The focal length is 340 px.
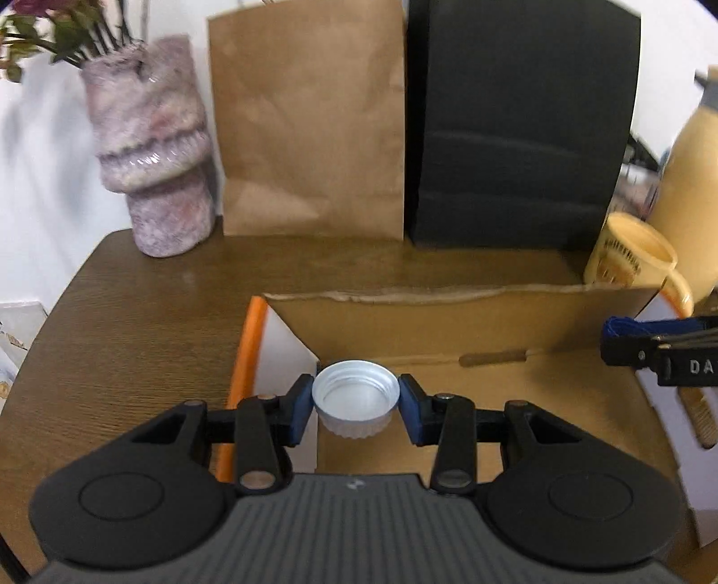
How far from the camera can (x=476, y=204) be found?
32.2 cm

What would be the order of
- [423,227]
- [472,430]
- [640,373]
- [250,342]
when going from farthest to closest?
1. [423,227]
2. [640,373]
3. [250,342]
4. [472,430]

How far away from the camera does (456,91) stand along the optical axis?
0.247m

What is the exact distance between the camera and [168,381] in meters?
0.222

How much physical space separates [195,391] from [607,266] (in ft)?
1.277

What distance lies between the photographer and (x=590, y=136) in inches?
10.27

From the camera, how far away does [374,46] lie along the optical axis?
0.250 meters

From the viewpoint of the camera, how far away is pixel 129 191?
26.8cm

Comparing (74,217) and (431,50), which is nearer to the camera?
(431,50)

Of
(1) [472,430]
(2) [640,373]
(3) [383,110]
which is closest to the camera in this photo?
(1) [472,430]

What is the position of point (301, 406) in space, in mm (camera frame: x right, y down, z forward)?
(-20, 39, 117)

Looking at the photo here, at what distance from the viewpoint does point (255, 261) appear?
1.083 feet

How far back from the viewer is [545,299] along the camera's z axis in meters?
0.205

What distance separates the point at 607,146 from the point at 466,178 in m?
0.182

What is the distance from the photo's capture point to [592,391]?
0.694 feet

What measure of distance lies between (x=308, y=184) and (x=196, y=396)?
0.764 ft

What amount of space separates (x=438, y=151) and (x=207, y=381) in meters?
0.279

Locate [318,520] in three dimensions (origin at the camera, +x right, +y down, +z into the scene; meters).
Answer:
(-0.006, 0.037, 0.047)

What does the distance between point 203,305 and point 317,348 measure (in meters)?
0.135

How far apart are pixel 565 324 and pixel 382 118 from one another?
24.8 cm

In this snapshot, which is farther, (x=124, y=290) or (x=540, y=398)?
(x=124, y=290)

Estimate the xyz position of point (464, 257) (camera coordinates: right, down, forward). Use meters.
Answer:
(0.114, -0.045, 0.343)
